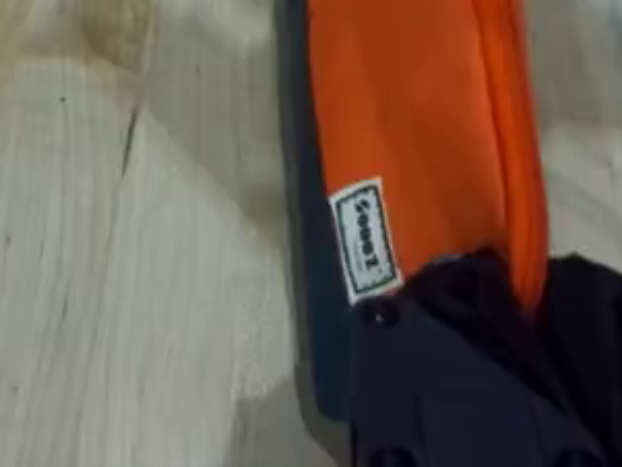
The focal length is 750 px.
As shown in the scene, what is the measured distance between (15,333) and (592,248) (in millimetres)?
225

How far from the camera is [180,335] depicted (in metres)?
0.258

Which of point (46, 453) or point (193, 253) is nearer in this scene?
point (46, 453)

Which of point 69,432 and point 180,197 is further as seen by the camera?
point 180,197

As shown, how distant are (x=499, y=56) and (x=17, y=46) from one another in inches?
7.54

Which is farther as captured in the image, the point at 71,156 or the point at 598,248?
the point at 598,248

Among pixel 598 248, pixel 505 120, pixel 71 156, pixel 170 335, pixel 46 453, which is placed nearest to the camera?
pixel 505 120

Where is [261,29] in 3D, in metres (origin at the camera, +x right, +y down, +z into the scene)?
(-0.021, -0.089, 0.326)

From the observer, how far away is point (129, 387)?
0.246 metres

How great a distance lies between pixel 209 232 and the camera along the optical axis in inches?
10.91

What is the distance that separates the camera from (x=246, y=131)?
300 mm

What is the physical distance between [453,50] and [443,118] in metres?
0.019

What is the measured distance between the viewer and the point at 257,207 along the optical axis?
0.939 feet

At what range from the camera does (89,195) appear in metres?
0.273

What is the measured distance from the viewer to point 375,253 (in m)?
0.223

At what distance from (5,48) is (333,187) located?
0.486ft

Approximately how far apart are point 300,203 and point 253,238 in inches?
0.92

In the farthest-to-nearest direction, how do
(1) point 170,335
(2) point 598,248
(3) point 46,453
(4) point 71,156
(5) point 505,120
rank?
(2) point 598,248 > (4) point 71,156 > (1) point 170,335 > (3) point 46,453 > (5) point 505,120

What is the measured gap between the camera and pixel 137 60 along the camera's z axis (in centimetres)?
30.4

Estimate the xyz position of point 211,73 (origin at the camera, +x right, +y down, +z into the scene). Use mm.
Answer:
(-41, -66, 310)

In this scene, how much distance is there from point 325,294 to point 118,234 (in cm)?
7.7

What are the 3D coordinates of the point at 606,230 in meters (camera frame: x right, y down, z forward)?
(0.128, -0.001, 0.321)

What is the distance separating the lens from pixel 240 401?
0.828 ft
